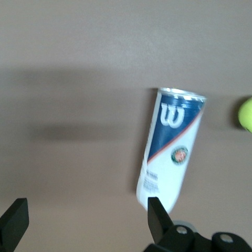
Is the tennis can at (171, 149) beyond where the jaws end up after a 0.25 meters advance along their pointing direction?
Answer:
no
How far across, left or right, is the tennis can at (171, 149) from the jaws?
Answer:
right 4.7 inches
